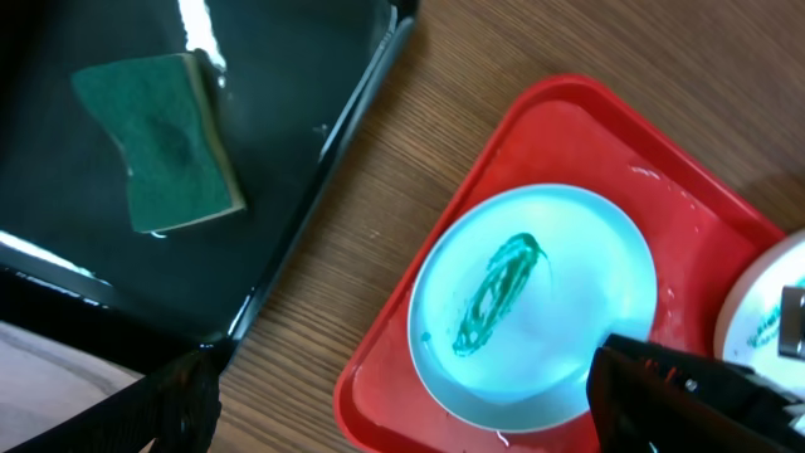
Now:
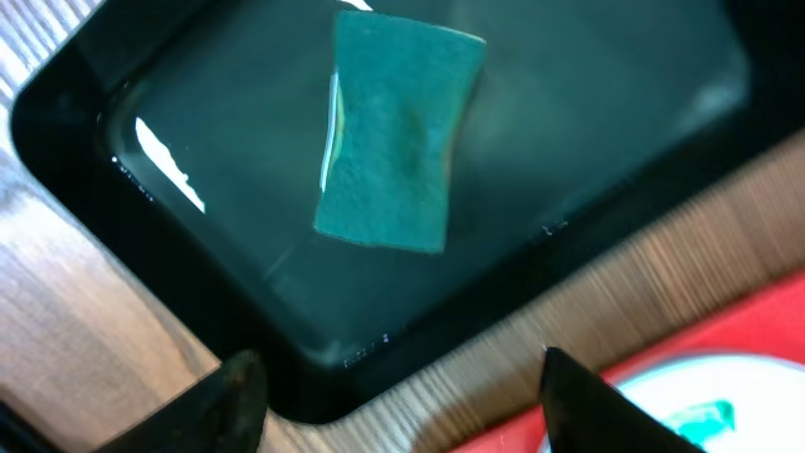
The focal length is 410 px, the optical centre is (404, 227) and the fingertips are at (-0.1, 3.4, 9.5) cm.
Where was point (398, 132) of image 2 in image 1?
[158, 139]
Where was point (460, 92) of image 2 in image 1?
[189, 95]
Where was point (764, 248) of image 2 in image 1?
[479, 109]
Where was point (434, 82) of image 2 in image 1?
[162, 95]
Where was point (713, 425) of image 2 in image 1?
[527, 255]
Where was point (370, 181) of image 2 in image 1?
[158, 181]
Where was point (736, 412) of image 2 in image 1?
[533, 236]
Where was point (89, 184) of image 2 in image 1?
out of view
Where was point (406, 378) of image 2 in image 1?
[267, 316]
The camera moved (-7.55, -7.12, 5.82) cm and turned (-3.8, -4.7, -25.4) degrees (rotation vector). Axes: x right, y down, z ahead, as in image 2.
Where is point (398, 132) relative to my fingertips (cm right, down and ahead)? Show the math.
Match in image 1: (158, 139)
Lens distortion: small
With the camera's turn undone = (158, 139) rotated by (3.8, 4.7, 25.4) degrees = (261, 26)
Shift in x = 261 - 398 = -137 px
Pixels from centre = 261 - 404 = -143 px
Depth = (focal length · move right - pixels from centre · move ahead) / shift = (410 · (-7.55) - (-143) · 5.82) / (-137) = (-3095.5 - (-832.26)) / (-137) = -2263.24 / (-137) = 16.5 cm
Right of the camera = (x - centre x) · depth / focal length = (398 - 404) · 16.5 / 410 = -0.2 cm
Down from the camera = (y - centre y) · depth / focal length = (132 - 227) · 16.5 / 410 = -3.8 cm
Offset = (right, down, depth) - fingertips = (-0.2, -3.8, 16.5) - (-0.1, 3.4, 9.5) = (-0.1, -7.2, 7.0) cm
Is that point where the fingertips would close? no
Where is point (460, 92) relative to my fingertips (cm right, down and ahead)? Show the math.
Match in image 1: (189, 95)
Lens distortion: small
With the camera's turn undone = (189, 95) rotated by (3.8, 4.7, 25.4) degrees = (305, -3)
Shift in x = 305 - 460 = -155 px
Pixels from centre = 305 - 404 = -99 px
Depth = (focal length · move right - pixels from centre · move ahead) / shift = (410 · (-7.55) - (-99) · 5.82) / (-155) = (-3095.5 - (-576.18)) / (-155) = -2519.32 / (-155) = 16.3 cm
Right of the camera = (x - centre x) · depth / focal length = (460 - 404) · 16.3 / 410 = 2.2 cm
Down from the camera = (y - centre y) · depth / focal length = (92 - 227) · 16.3 / 410 = -5.4 cm
Offset = (right, down, depth) - fingertips = (2.2, -5.4, 16.3) - (-0.1, 3.4, 9.5) = (2.3, -8.8, 6.8) cm
Is that point where the fingertips would close? no
